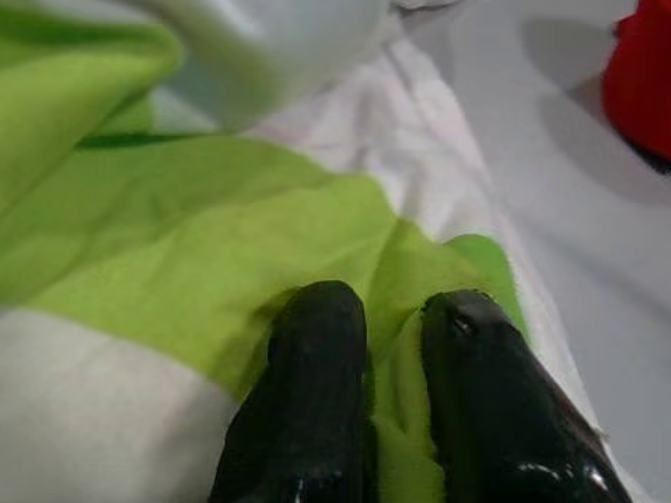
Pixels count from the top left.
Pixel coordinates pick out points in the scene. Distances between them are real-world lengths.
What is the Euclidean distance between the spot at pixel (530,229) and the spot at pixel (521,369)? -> Around 10.7 cm, point to point.
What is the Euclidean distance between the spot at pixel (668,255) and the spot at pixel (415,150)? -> Around 9.8 cm, point to point.
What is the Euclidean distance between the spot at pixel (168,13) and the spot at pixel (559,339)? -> Around 11.3 cm, point to point.
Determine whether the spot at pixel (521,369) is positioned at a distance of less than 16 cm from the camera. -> yes
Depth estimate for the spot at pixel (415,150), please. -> Maybe 16.1 cm.
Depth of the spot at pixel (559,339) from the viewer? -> 14.0 cm from the camera.
